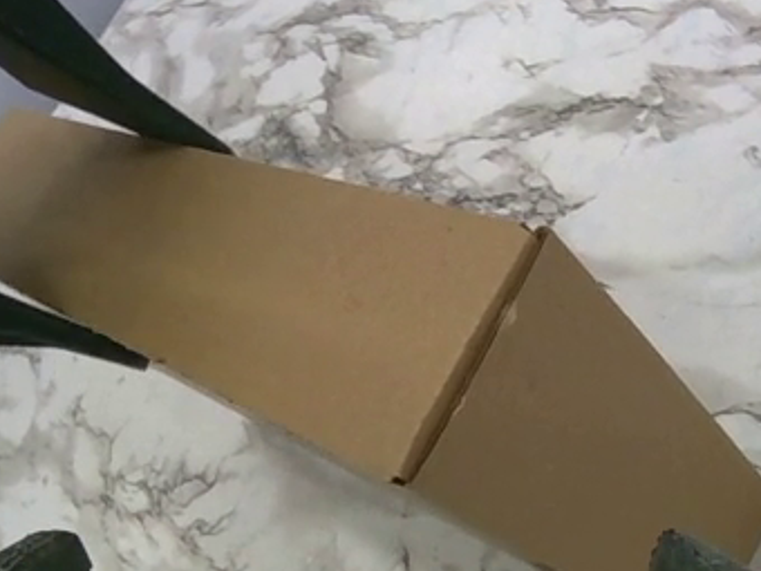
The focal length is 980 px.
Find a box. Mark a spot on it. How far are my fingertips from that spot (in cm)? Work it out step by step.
Where the fingertips would meet: at (365, 553), depth ≈ 14.9 cm
Box: at (390, 321), depth ≈ 20.8 cm
Forward = object depth - fingertip depth = 20.8 - 14.9 = 5.9 cm
Right of the fingertips ≈ 0.3 cm
Down from the fingertips ≈ -4.2 cm
Total distance = sqrt(forward^2 + right^2 + down^2) = sqrt(5.9^2 + 0.3^2 + (-4.2)^2) = 7.2 cm
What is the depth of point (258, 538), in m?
0.46
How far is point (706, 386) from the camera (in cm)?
36.6
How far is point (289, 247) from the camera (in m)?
0.23
